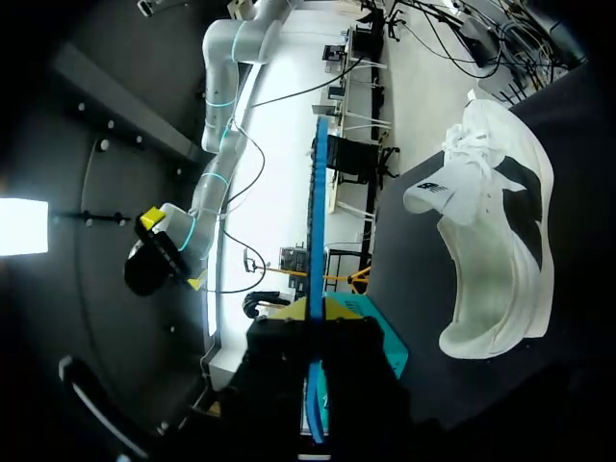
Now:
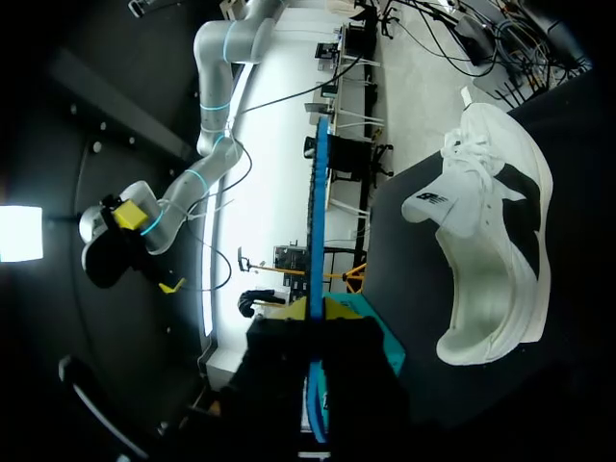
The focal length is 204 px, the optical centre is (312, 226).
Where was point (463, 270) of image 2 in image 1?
[465, 262]
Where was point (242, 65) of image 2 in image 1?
[250, 66]
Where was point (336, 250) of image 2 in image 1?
[342, 253]
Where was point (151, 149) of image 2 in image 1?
[158, 149]
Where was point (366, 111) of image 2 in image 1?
[373, 113]
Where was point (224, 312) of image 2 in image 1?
[228, 312]
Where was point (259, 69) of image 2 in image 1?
[266, 70]
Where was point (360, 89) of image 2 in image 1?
[367, 92]
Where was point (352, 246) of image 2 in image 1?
[358, 249]
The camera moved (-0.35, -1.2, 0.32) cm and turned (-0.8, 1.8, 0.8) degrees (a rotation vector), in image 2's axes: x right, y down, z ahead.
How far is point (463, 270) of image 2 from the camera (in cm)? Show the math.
Same point in image 1: (465, 262)
Lens distortion: too large to triangulate
Depth ≈ 15.6 cm
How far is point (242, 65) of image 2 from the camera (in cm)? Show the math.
Same point in image 1: (250, 66)
Lens distortion: too large to triangulate
Depth ≈ 276.9 cm
